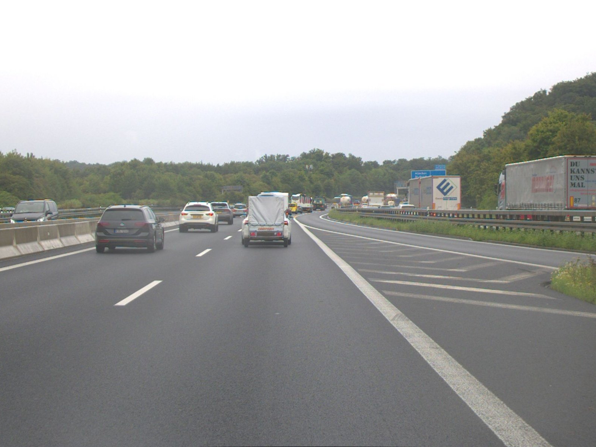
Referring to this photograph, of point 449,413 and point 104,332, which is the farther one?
point 104,332

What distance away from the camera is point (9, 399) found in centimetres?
989

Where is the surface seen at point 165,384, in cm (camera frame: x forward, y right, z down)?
(1069, -111, 134)

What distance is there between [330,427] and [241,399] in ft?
4.65

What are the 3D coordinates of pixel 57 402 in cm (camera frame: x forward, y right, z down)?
(975, -183, 136)

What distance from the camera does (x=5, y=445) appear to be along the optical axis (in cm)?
796

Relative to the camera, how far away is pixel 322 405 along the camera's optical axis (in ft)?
31.3

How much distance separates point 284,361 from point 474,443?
4489 millimetres

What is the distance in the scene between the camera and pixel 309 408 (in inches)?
373

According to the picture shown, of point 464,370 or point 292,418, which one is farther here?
point 464,370

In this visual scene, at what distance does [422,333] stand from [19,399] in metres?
6.25

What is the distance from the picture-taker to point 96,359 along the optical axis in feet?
40.8

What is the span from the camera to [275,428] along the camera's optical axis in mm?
8584

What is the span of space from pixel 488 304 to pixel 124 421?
11.2 metres

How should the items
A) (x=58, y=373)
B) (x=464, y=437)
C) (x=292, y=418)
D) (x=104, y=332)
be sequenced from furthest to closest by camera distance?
1. (x=104, y=332)
2. (x=58, y=373)
3. (x=292, y=418)
4. (x=464, y=437)

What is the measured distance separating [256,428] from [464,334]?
6.61 meters

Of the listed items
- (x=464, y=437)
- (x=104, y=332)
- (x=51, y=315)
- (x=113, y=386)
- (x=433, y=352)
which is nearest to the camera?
(x=464, y=437)

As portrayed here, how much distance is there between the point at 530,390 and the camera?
34.8ft

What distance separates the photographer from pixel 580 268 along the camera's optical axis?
2505cm

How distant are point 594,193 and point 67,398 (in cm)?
6106

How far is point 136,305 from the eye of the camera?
746 inches

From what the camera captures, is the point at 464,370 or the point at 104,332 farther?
the point at 104,332

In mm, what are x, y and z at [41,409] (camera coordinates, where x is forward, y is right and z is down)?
(9458, -1896, 1365)
